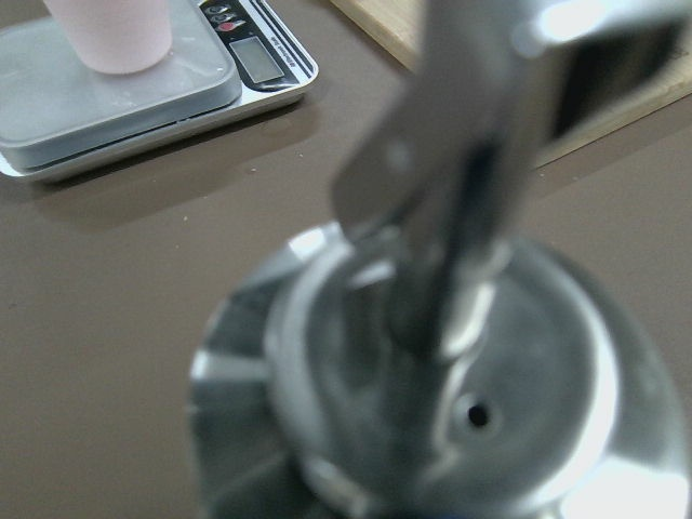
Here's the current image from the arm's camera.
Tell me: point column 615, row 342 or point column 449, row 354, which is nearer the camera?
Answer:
point column 449, row 354
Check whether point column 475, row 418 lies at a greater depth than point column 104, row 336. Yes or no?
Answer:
no
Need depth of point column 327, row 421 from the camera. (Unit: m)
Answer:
0.124 m
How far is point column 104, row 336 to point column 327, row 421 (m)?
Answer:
0.164 m
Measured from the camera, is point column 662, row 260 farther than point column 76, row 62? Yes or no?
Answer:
no
